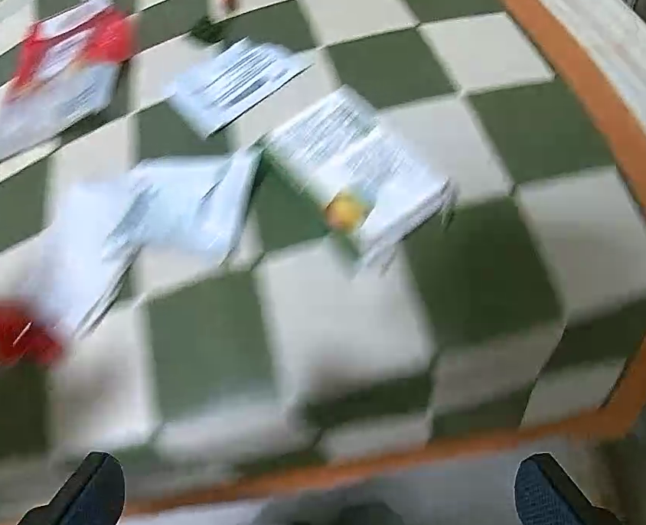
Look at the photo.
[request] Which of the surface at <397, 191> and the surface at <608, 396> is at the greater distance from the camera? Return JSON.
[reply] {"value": "surface at <608, 396>"}
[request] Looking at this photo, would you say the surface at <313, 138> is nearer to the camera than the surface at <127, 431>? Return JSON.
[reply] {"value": false}
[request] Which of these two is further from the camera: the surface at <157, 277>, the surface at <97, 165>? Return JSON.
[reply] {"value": "surface at <97, 165>"}
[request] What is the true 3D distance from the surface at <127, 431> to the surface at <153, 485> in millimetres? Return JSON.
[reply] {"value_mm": 97}
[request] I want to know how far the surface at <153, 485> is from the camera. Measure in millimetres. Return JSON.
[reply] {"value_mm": 296}
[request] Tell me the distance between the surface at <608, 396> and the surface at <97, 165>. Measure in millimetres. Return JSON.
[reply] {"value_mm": 427}
